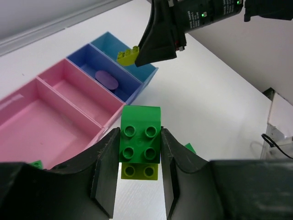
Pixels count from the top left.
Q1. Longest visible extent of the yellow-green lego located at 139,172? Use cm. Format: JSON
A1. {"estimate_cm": 3}

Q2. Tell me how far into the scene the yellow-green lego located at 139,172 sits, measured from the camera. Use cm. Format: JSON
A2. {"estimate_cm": 14}

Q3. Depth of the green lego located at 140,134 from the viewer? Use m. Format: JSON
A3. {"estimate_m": 0.14}

